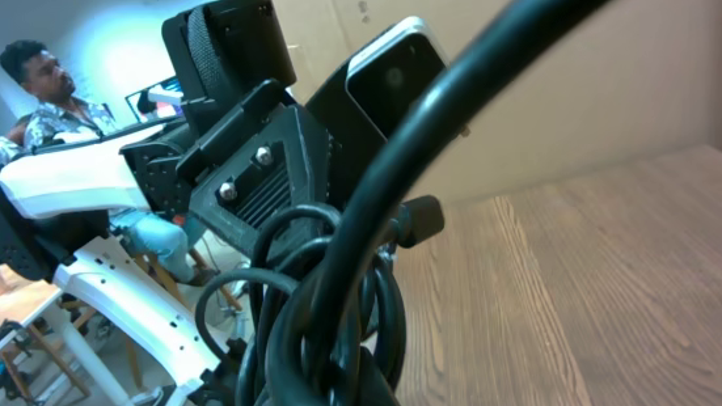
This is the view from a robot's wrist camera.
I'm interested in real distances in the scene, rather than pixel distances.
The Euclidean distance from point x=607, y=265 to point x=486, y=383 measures 27.5 centimeters.
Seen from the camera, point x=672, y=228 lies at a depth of 67.2 centimeters.
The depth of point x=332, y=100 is 20.3 centimeters.
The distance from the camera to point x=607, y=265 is 64.7 centimeters.
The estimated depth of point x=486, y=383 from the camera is 53.0 centimeters.
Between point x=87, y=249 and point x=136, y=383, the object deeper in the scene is point x=136, y=383.
